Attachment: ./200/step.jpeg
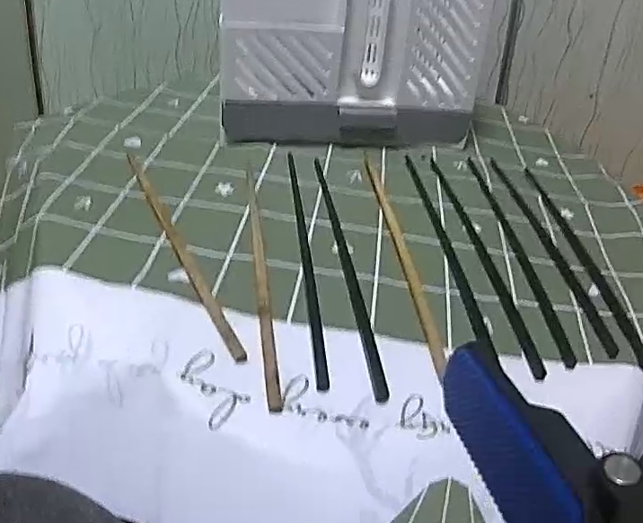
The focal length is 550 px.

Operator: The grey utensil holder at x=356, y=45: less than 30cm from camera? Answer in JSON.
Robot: {"answer": false}
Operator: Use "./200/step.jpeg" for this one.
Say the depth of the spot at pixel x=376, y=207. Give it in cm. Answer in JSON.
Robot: {"answer_cm": 42.4}
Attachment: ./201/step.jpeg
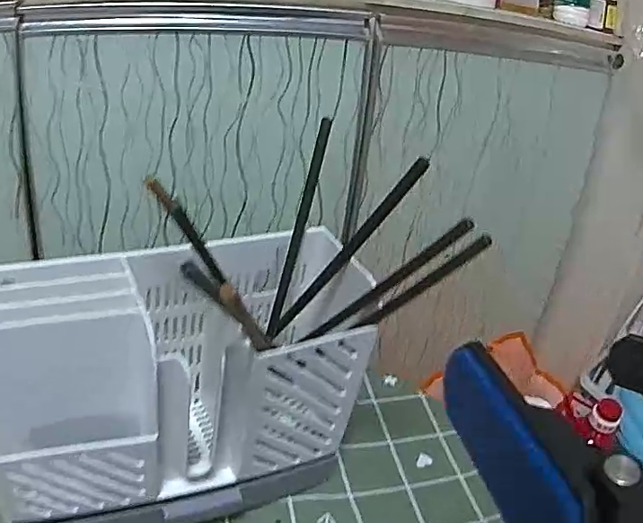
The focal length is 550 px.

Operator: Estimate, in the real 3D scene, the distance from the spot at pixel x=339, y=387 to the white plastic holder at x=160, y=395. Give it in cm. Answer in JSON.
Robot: {"answer_cm": 11.6}
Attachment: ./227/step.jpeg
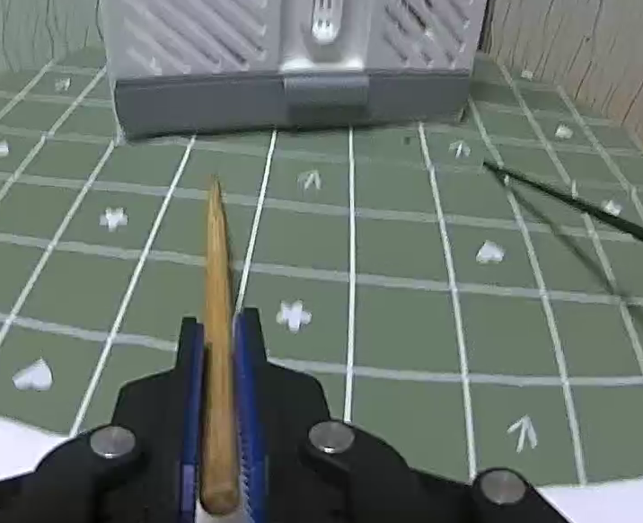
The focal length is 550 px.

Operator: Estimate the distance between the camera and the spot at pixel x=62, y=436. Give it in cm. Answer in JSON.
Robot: {"answer_cm": 17.9}
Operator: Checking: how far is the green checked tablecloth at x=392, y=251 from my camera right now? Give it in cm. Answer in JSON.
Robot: {"answer_cm": 27.2}
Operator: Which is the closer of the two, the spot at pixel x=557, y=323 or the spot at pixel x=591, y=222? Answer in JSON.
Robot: {"answer": "spot at pixel x=557, y=323"}
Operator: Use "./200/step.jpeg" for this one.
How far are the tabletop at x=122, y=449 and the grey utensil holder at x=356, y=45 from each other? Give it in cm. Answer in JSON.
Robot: {"answer_cm": 36.5}
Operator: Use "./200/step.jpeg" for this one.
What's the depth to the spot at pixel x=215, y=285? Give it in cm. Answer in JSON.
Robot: {"answer_cm": 33.6}
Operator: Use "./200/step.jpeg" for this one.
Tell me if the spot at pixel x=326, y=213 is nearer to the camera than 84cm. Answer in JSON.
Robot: {"answer": true}
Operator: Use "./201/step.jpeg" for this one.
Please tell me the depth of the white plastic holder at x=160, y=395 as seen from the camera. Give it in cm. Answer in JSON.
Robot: {"answer_cm": 28.5}
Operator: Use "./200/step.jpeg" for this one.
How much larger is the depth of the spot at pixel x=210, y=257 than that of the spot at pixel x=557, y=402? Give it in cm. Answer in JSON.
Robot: {"answer_cm": 6.4}
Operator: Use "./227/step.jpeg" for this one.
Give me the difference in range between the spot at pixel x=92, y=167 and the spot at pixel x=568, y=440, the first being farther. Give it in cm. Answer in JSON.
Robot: {"answer_cm": 9.4}
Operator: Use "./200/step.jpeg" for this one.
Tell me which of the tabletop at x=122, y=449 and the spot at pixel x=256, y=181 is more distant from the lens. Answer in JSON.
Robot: {"answer": "spot at pixel x=256, y=181"}
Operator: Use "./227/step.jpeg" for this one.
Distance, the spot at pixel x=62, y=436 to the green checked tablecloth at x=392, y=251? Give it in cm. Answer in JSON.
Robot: {"answer_cm": 17.3}
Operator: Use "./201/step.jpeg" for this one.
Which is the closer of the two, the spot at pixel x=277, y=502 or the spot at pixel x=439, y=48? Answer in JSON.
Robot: {"answer": "spot at pixel x=277, y=502"}
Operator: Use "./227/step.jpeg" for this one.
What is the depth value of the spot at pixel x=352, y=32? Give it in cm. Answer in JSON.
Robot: {"answer_cm": 31.8}
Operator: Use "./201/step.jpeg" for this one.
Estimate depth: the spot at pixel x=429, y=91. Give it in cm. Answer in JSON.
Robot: {"answer_cm": 71.7}
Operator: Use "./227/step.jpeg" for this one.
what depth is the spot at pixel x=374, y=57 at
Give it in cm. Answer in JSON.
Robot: {"answer_cm": 32.8}
